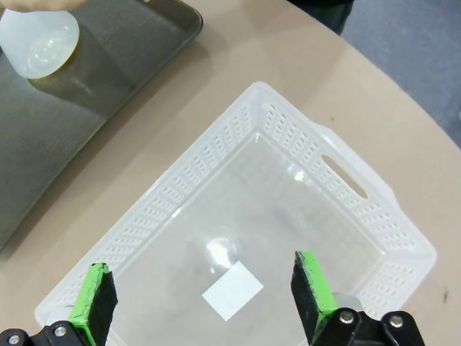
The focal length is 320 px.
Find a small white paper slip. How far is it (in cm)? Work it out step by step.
Pixel: (235, 289)
Edges: (213, 309), (251, 273)
Apparent size = √((251 - 213)² + (309 - 273)²) = 52 px
Real size ≈ 5.2 cm
Distance = focal length · real size / apparent size = 320 · 5.2 / 52 = 32.0 cm
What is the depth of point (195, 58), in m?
0.342
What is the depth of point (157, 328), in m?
0.305
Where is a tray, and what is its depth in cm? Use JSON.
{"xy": [6, 132], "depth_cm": 36.4}
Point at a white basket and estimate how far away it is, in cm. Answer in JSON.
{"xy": [262, 147], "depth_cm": 31.3}
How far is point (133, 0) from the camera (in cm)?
36.0
